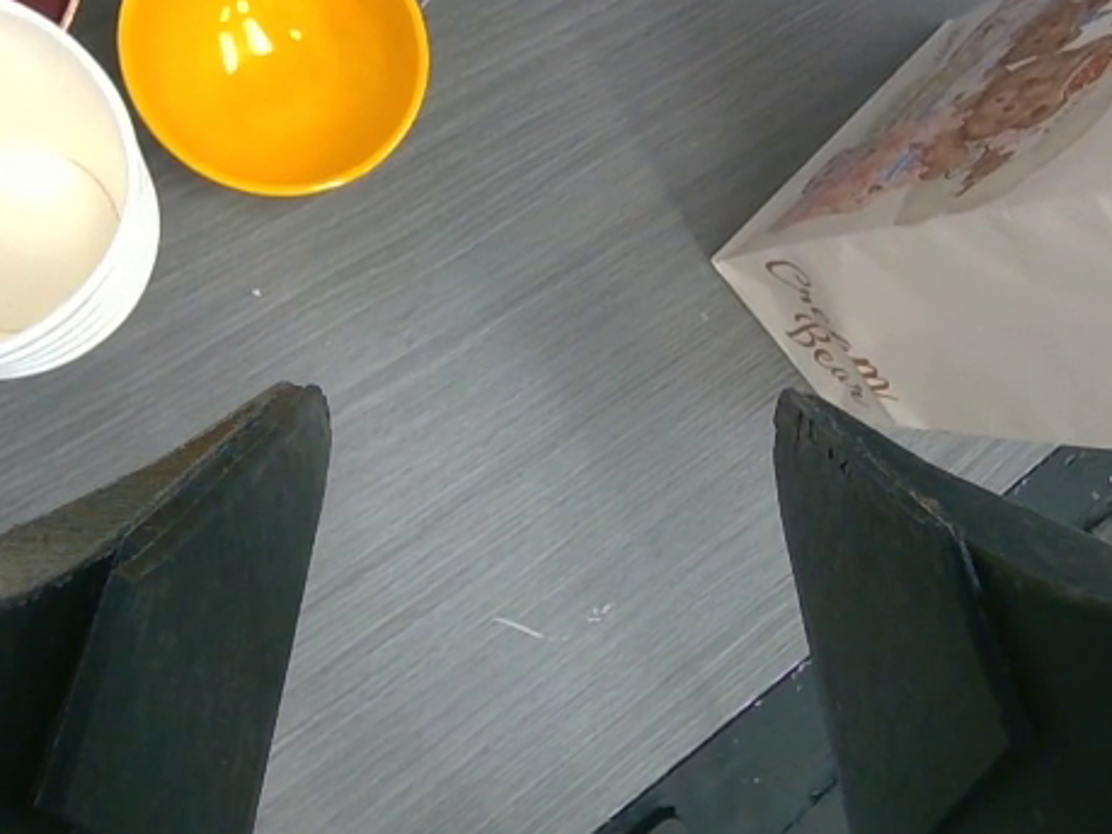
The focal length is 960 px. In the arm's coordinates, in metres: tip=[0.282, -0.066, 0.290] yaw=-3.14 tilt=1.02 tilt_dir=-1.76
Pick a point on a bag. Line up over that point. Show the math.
Bag: at (1069, 233)
Going straight down, the gripper lands at: (356, 400)
Error right in the image ≈ 0.189 m
Error up in the image ≈ 0.051 m
Image right, in the arm's axes = (cos(yaw), sin(yaw)) = (cos(-3.14), sin(-3.14)) = (-1.000, -0.002)
Image up, in the arm's axes = (-sin(yaw), cos(yaw)) = (0.002, -1.000)
Move = error right * image right + error up * image up = 0.189 * (-1.000, -0.002) + 0.051 * (0.002, -1.000) = (-0.189, -0.051) m
Goal = tip + move = (0.282, -0.066) + (-0.189, -0.051) = (0.093, -0.117) m
Distance to move = sqrt((-0.189)^2 + (-0.051)^2) = 0.196 m
Lined up to begin with (within 0.02 m)? 0.196 >= 0.02, so no
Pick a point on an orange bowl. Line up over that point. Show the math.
Orange bowl: at (272, 35)
Going straight down, the gripper lands at: (356, 400)
Error right in the image ≈ -0.041 m
Error up in the image ≈ 0.148 m
Image right, in the arm's axes = (cos(yaw), sin(yaw)) = (cos(-3.14), sin(-3.14)) = (-1.000, -0.002)
Image up, in the arm's axes = (-sin(yaw), cos(yaw)) = (0.002, -1.000)
Move = error right * image right + error up * image up = -0.041 * (-1.000, -0.002) + 0.148 * (0.002, -1.000) = (0.041, -0.148) m
Goal = tip + move = (0.282, -0.066) + (0.041, -0.148) = (0.323, -0.214) m
Distance to move = sqrt(0.041^2 + (-0.148)^2) = 0.154 m
Lined up to begin with (within 0.02 m)? 0.154 >= 0.02, so no
